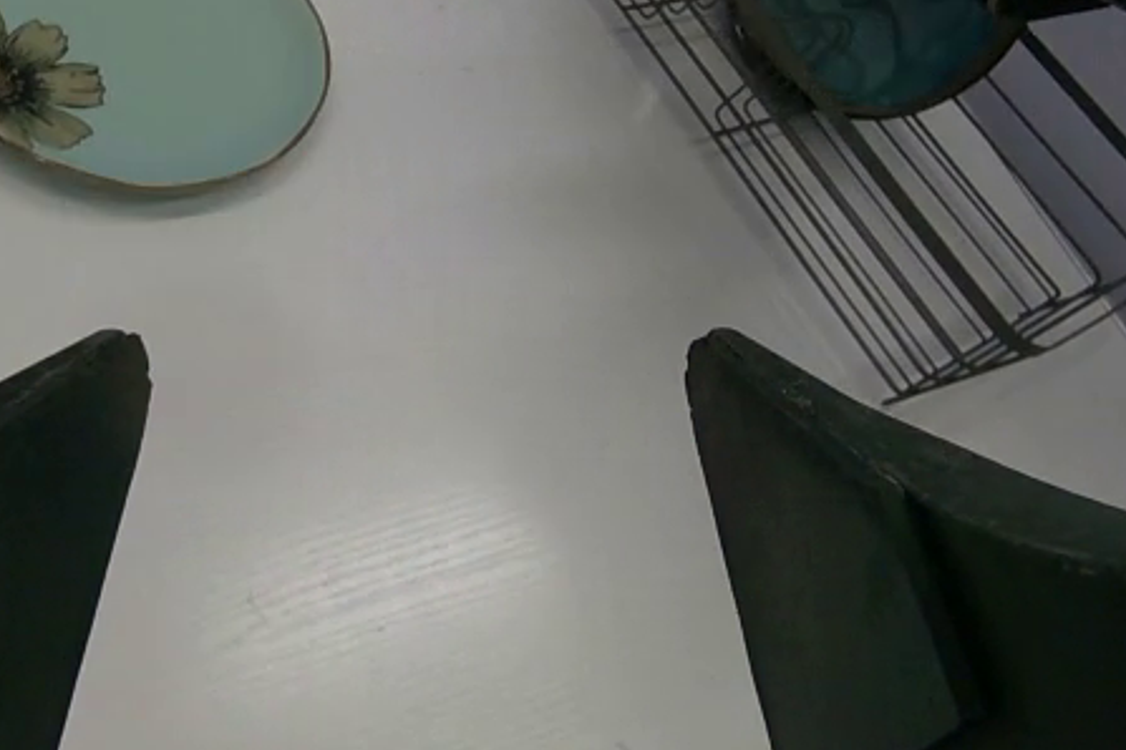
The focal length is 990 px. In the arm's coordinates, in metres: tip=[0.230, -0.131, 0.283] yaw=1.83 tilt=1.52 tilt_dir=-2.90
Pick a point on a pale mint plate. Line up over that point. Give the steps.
Pale mint plate: at (109, 26)
Going straight down, the gripper lands at: (167, 689)
Offset right in the image ≈ -0.082 m
Offset up in the image ≈ 0.307 m
Image right, in the arm's axes = (cos(yaw), sin(yaw)) = (cos(1.83), sin(1.83)) = (-0.256, 0.967)
Image up, in the arm's axes = (-sin(yaw), cos(yaw)) = (-0.967, -0.256)
Move = offset right · image right + offset up · image up = -0.082 · (-0.256, 0.967) + 0.307 · (-0.967, -0.256) = (-0.276, -0.158) m
New position = tip + move = (0.230, -0.131) + (-0.276, -0.158) = (-0.046, -0.289) m
Distance to move = √((-0.276)² + (-0.158)²) = 0.318 m
Already lined up (within 0.02 m)? 0.318 ≥ 0.02, so no
